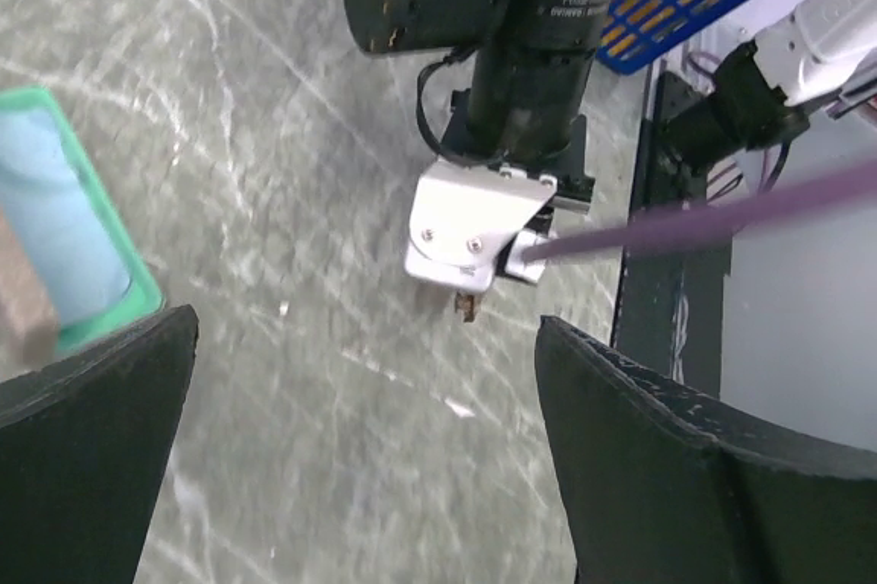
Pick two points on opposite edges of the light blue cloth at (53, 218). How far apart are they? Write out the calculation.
Actual size ≈ 13.6 cm
Edge pixels: (2, 113), (100, 313)
Size in the image = sqrt((100 - 2)^2 + (313 - 113)^2) = 223 px
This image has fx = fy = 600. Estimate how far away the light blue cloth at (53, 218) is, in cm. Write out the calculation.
Distance from the camera = focal length * actual size / size in the image = 600 * 13.6 / 223 = 36.6 cm
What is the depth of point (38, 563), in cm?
8.4
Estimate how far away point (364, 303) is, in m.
0.41
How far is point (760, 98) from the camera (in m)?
0.50
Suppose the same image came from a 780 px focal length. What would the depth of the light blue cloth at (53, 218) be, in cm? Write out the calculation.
Distance from the camera = focal length * actual size / size in the image = 780 * 13.6 / 223 = 47.6 cm
